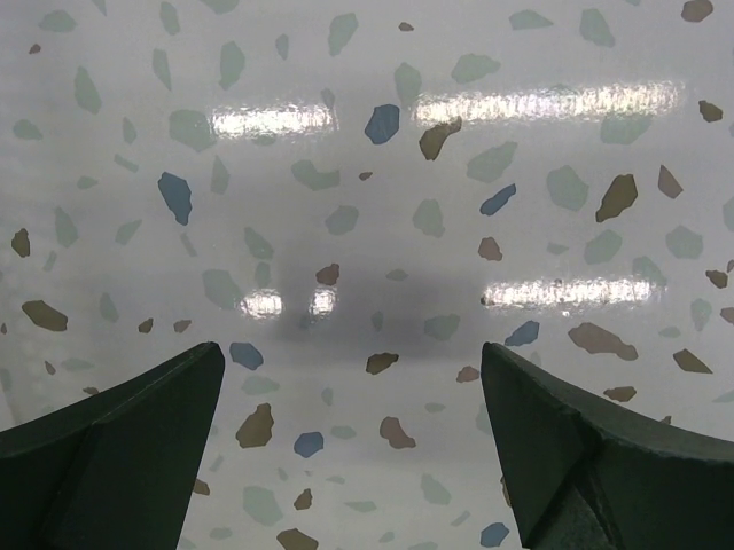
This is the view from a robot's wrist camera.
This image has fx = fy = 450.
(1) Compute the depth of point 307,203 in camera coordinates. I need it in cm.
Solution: 18.0 centimetres.
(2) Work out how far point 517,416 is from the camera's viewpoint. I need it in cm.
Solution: 11.3 centimetres.
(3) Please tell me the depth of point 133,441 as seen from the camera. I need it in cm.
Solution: 9.2 centimetres.
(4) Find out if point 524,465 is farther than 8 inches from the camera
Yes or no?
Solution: No.
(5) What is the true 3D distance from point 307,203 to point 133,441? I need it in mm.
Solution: 112 millimetres.
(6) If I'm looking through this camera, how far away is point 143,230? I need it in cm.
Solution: 18.7 centimetres.
